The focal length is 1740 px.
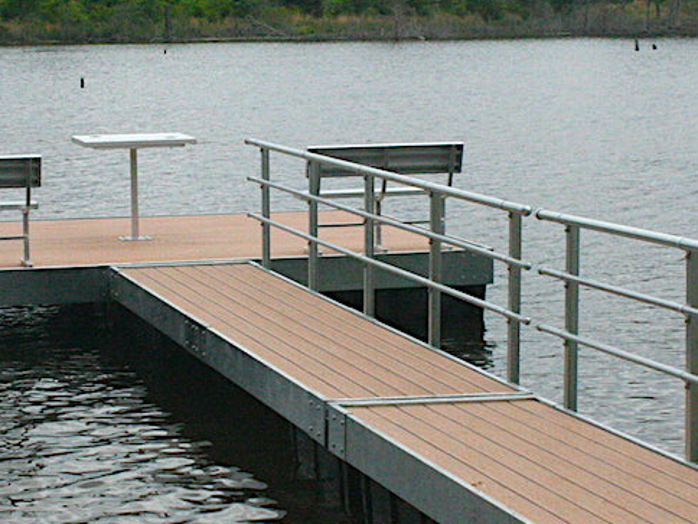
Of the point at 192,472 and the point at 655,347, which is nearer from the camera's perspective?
the point at 192,472

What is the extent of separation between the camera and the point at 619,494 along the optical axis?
6.73m

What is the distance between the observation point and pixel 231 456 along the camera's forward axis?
32.8 ft

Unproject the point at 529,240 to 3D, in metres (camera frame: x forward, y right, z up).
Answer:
(20.03, 2.07, 0.25)

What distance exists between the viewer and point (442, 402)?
8409 millimetres

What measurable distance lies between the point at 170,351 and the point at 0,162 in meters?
1.80

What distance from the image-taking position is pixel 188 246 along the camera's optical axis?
13769mm

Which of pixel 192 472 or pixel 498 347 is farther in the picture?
pixel 498 347

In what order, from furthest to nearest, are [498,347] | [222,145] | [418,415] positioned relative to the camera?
[222,145] → [498,347] → [418,415]

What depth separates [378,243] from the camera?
13459 mm

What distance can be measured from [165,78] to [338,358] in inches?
2194

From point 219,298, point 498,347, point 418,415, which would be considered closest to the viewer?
point 418,415

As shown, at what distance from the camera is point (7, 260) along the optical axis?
1293cm

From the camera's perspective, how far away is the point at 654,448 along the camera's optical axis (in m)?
7.47

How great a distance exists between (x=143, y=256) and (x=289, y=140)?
24938mm

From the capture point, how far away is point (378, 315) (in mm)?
13230

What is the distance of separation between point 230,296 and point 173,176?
1773 centimetres

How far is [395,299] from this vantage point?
13219 mm

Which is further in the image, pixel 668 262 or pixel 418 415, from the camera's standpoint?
pixel 668 262

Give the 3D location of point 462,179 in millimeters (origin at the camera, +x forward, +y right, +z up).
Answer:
(28643, 1858, 1353)

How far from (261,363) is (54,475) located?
136 cm

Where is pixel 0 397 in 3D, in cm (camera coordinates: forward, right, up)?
(1148, -232, -90)

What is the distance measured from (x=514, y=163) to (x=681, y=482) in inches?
988
